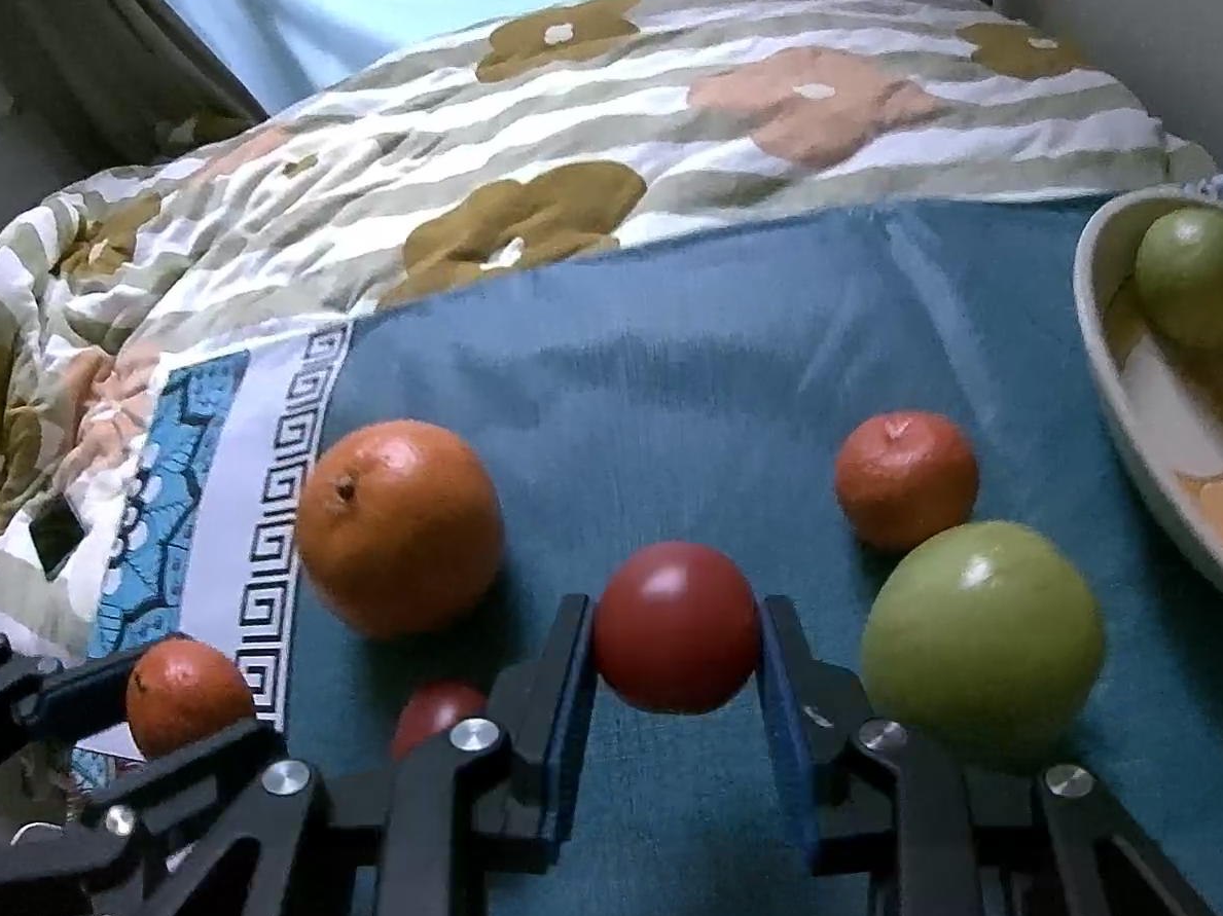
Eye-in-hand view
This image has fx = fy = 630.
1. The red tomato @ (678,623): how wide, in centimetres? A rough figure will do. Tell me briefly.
In reality, the red tomato @ (678,623) is 3 cm wide.
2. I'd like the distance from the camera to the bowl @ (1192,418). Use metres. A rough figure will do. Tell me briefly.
The bowl @ (1192,418) sits 0.16 m from the camera.
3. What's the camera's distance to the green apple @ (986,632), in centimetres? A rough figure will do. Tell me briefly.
The depth of the green apple @ (986,632) is 10 cm.
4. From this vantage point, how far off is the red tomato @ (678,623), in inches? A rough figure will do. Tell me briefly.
The red tomato @ (678,623) appears at a camera distance of 4 in.
